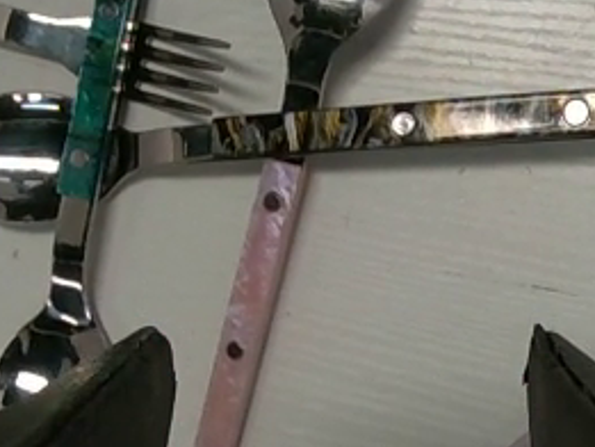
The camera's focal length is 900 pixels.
Input: Tell me how far into the scene point (438, 306) sits, measured from the camera.
Output: It's 25.8 centimeters away.
Input: How far is point (457, 240) located from point (295, 69)?
Output: ~6.8 centimeters
Input: Range to point (67, 94)?
Output: It's roughly 29.7 centimeters from the lens.
